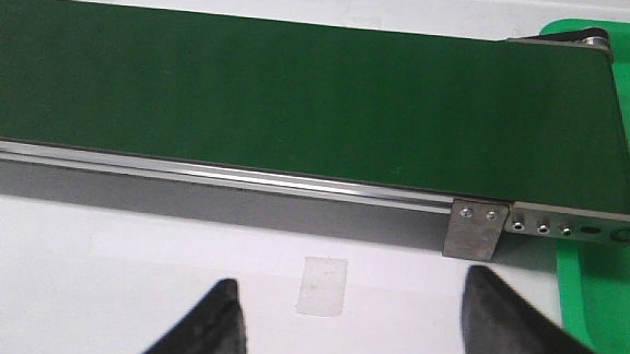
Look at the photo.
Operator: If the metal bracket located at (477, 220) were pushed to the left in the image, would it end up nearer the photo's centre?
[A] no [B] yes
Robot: B
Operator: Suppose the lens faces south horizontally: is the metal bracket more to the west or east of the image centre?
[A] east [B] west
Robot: B
